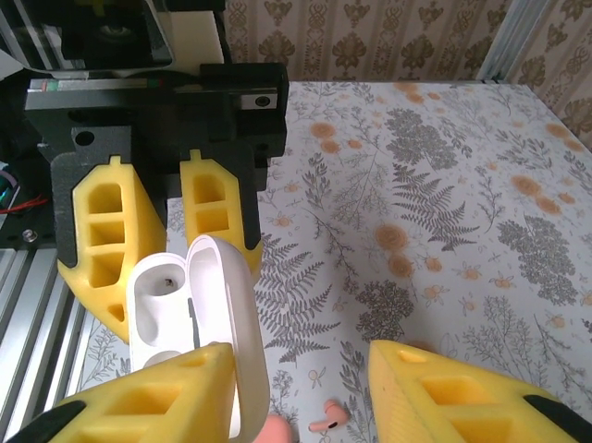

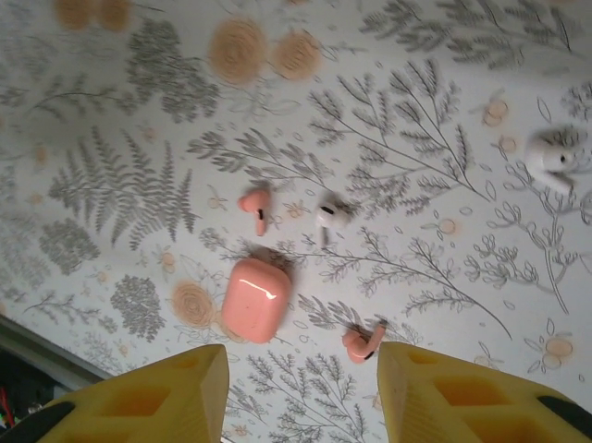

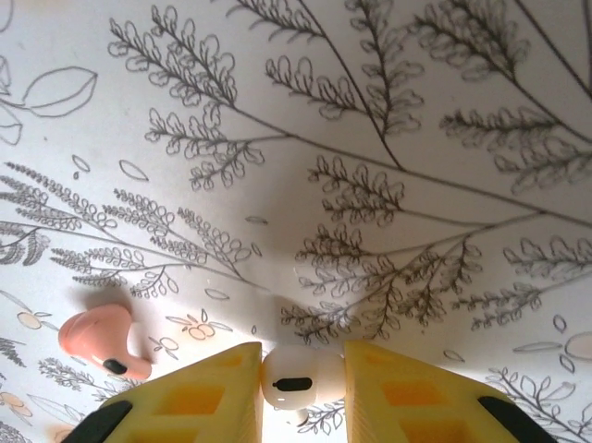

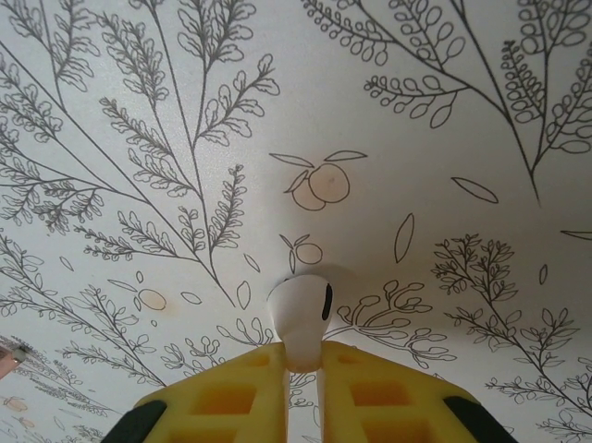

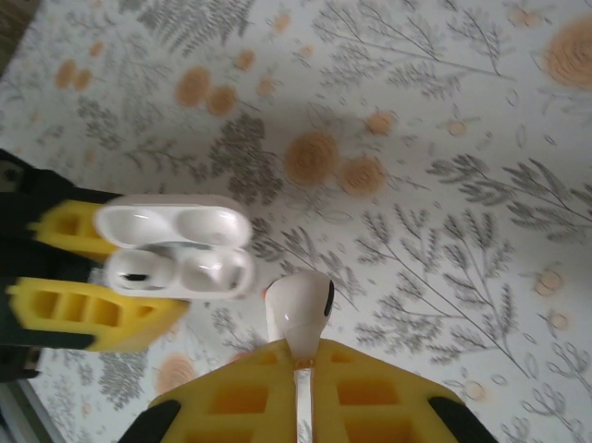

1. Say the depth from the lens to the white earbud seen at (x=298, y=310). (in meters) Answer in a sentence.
From the viewpoint of this photo, the white earbud seen at (x=298, y=310) is 0.084 m away.
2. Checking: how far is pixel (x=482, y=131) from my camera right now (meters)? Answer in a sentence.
Looking through the camera, pixel (x=482, y=131) is about 0.212 m away.
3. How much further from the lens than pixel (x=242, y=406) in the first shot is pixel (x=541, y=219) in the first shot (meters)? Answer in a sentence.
How much farther pixel (x=541, y=219) in the first shot is than pixel (x=242, y=406) in the first shot from the camera: 0.383 m.
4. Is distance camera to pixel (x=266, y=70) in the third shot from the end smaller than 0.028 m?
No.
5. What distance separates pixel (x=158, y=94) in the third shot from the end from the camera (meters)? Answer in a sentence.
Pixel (x=158, y=94) in the third shot from the end has a depth from the camera of 0.069 m.
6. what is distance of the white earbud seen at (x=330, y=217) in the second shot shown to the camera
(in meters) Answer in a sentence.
Looking through the camera, the white earbud seen at (x=330, y=217) in the second shot shown is about 0.225 m away.
